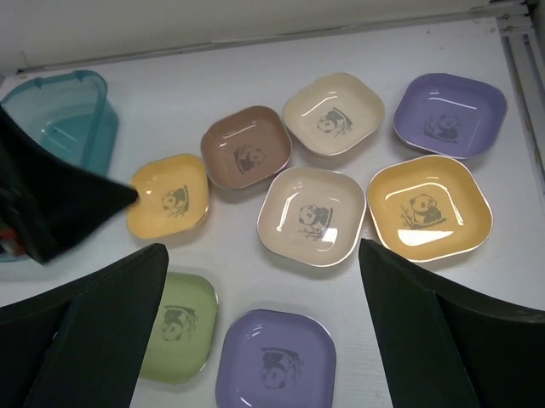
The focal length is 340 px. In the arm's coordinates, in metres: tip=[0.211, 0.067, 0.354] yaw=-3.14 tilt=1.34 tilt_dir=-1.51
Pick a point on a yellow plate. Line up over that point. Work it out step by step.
Yellow plate: at (428, 206)
Going straight down, the gripper lands at: (326, 329)
Gap right in the image ~ 0.155 m
Gap up in the image ~ 0.163 m
Image right, in the arm's axes = (cos(yaw), sin(yaw)) = (cos(-3.14), sin(-3.14)) = (-1.000, -0.002)
Image up, in the arm's axes = (-sin(yaw), cos(yaw)) = (0.002, -1.000)
Move = gap right * image right + gap up * image up = 0.155 * (-1.000, -0.002) + 0.163 * (0.002, -1.000) = (-0.155, -0.163) m
Target = tip + move = (0.211, 0.067) + (-0.155, -0.163) = (0.056, -0.096) m
Length of the move = sqrt((-0.155)**2 + (-0.163)**2) = 0.225 m
Lined up to begin with (within 0.02 m)? 0.225 >= 0.02, so no
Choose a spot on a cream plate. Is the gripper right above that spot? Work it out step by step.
Cream plate: at (312, 210)
Going straight down, the gripper lands at: (326, 329)
Gap right in the image ~ -0.009 m
Gap up in the image ~ 0.174 m
Image right, in the arm's axes = (cos(yaw), sin(yaw)) = (cos(-3.14), sin(-3.14)) = (-1.000, -0.002)
Image up, in the arm's axes = (-sin(yaw), cos(yaw)) = (0.002, -1.000)
Move = gap right * image right + gap up * image up = -0.009 * (-1.000, -0.002) + 0.174 * (0.002, -1.000) = (0.009, -0.174) m
Target = tip + move = (0.211, 0.067) + (0.009, -0.174) = (0.220, -0.107) m
Length of the move = sqrt(0.009**2 + (-0.174)**2) = 0.174 m
Lined up (within 0.02 m)? 0.174 >= 0.02, so no
